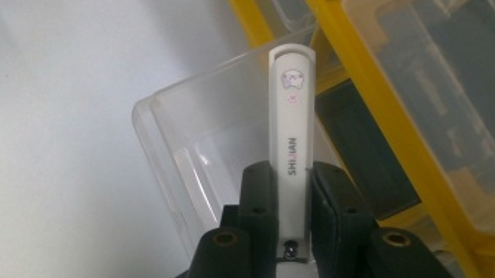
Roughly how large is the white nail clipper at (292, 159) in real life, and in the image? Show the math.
Actual size ≈ 5.9 cm
Edge pixels: (292, 44), (292, 259)
Size in the image = 259 - 44 = 215 px
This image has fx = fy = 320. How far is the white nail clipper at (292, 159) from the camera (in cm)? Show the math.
Distance = focal length · actual size / size in the image = 320 · 5.9 / 215 = 8.8 cm
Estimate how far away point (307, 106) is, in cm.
8.4
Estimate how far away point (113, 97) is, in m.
0.253
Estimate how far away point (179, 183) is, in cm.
14.4
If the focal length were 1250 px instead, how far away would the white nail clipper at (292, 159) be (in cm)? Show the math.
Distance = focal length · actual size / size in the image = 1250 · 5.9 / 215 = 34.3 cm
